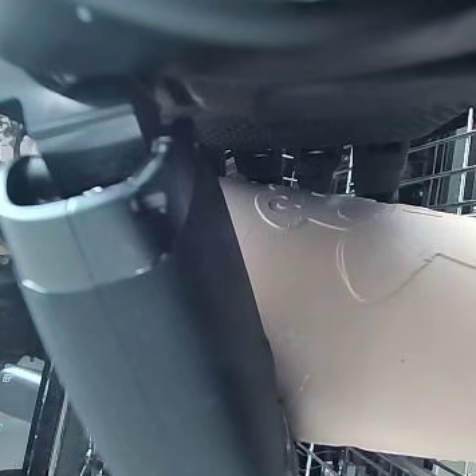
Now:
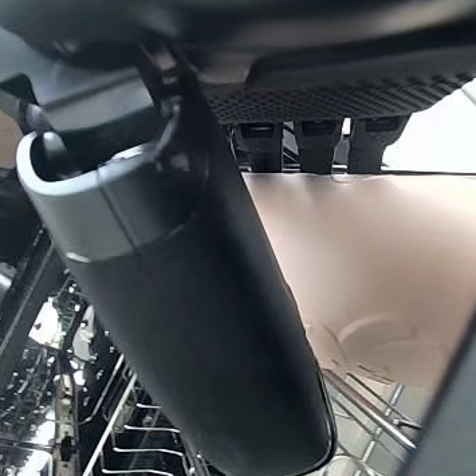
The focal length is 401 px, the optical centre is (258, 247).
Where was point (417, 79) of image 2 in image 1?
on the gripper
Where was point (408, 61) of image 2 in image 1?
on the gripper
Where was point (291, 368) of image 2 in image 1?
on the gripper
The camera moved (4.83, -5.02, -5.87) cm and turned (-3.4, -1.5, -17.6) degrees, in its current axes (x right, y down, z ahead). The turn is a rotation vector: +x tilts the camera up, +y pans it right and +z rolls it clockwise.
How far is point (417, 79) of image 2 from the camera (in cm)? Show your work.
Same point in image 1: it moves with the camera, so can't triangulate
Depth by eye ~ 6.4 cm
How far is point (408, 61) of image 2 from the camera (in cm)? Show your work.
Same point in image 1: it moves with the camera, so can't triangulate
Depth by eye ~ 5.7 cm
